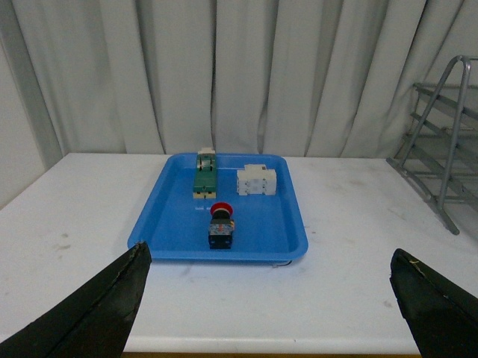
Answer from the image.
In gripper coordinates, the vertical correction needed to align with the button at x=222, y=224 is 22 cm down.
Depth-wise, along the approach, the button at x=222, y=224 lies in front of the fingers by 29 cm.
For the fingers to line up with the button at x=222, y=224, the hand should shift 3 cm to the left.
